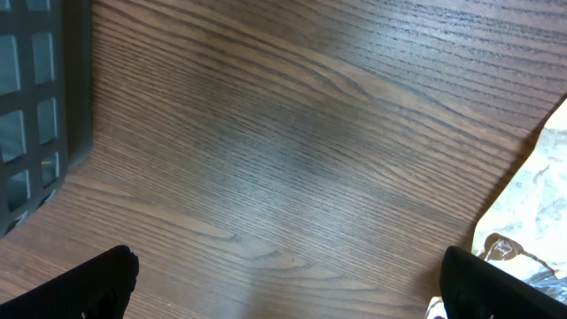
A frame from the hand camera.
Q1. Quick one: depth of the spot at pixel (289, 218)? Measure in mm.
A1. About 230 mm.

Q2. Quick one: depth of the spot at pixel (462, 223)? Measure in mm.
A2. About 209 mm.

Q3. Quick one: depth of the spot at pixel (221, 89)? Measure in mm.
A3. About 197 mm.

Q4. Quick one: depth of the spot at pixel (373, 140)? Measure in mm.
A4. About 195 mm.

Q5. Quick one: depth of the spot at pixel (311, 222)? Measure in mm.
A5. About 228 mm.

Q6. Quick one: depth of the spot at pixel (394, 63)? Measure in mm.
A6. About 175 mm.

